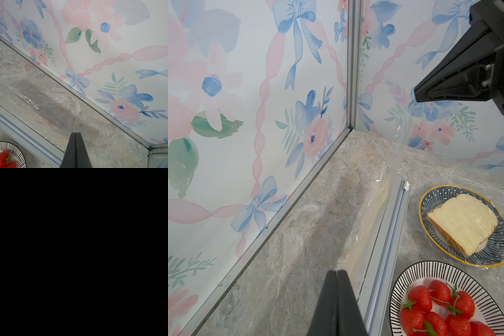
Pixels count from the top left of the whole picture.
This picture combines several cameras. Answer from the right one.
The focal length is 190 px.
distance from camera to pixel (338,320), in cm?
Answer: About 6.4 cm from the camera.
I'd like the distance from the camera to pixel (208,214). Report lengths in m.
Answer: I'd estimate 0.351 m.
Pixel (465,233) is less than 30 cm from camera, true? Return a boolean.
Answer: false
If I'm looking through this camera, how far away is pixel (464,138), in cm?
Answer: That's 64.6 cm.
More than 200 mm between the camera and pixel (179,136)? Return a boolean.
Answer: true
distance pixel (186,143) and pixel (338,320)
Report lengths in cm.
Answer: Estimated: 33.1 cm.
